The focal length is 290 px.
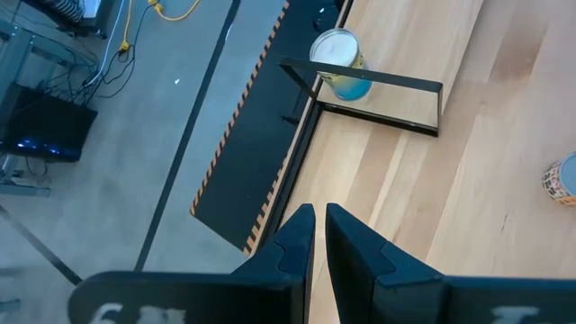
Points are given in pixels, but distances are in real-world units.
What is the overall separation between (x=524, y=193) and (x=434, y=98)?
175mm

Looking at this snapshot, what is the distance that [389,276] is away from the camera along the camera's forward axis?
0.187ft

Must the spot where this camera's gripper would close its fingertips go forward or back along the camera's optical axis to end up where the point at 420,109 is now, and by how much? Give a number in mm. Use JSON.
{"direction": "forward", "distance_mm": 316}

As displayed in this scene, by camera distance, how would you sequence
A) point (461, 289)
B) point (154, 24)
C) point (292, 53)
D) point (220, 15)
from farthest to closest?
point (154, 24), point (220, 15), point (292, 53), point (461, 289)

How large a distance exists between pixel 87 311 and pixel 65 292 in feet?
9.32

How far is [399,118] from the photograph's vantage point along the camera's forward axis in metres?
0.44

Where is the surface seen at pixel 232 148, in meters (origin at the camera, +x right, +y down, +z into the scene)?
(-0.336, -0.093, 1.688)

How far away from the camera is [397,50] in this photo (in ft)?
1.50

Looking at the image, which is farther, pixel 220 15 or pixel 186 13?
pixel 186 13

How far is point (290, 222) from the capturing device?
86 millimetres

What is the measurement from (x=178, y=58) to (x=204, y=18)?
1.109ft

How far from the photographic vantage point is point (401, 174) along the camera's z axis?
0.46 meters

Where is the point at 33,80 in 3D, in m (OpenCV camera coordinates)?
(-2.136, -0.703, 2.393)

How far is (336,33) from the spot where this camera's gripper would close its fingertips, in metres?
0.36

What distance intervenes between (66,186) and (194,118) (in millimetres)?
1444

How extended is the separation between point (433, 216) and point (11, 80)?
9.038 feet

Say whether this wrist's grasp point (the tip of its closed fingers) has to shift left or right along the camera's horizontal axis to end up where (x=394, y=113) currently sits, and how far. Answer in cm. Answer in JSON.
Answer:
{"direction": "right", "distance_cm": 14.8}

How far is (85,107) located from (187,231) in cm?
153.3

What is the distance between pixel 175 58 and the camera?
83.41 inches

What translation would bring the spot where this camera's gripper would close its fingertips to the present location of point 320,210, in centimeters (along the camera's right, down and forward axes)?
(4.2, 5.9, 39.8)

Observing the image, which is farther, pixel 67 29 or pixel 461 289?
pixel 67 29

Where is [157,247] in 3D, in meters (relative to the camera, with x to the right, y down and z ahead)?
(-0.844, 0.524, 1.829)

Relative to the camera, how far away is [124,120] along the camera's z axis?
2247 millimetres

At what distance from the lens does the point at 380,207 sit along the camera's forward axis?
0.47 meters

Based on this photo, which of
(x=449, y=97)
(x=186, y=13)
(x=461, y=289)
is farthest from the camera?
(x=186, y=13)

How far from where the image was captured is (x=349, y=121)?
51.4cm

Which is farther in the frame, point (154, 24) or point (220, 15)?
point (154, 24)
